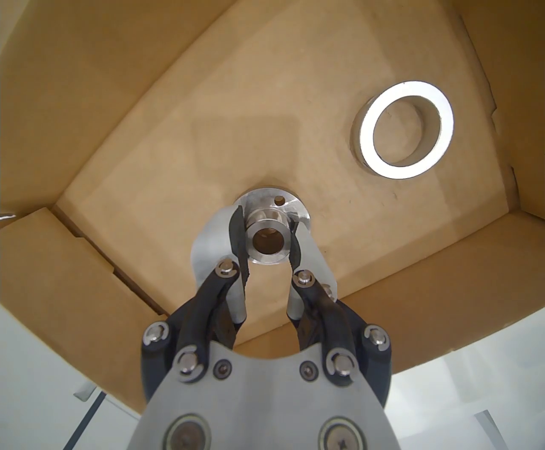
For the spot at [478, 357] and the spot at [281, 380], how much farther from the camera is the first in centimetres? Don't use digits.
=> thirteen centimetres
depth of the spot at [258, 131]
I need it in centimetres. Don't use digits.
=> thirteen centimetres
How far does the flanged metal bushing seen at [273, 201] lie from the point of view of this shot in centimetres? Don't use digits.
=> thirteen centimetres
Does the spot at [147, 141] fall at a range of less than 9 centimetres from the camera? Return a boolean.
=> false
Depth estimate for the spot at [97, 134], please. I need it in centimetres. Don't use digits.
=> twelve centimetres
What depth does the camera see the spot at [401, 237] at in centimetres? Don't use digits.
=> fourteen centimetres
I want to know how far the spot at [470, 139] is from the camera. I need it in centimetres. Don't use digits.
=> eleven centimetres
